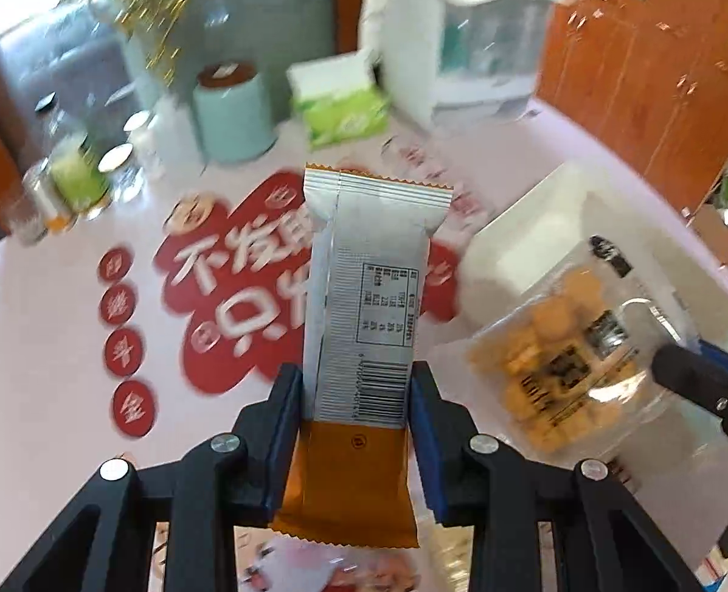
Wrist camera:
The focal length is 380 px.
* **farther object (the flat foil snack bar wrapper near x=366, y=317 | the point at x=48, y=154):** the point at x=48, y=154
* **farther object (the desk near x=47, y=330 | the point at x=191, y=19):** the point at x=191, y=19
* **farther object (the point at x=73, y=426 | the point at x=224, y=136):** the point at x=224, y=136
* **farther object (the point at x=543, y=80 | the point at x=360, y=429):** the point at x=543, y=80
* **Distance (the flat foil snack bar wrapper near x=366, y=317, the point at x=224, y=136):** 0.462 metres
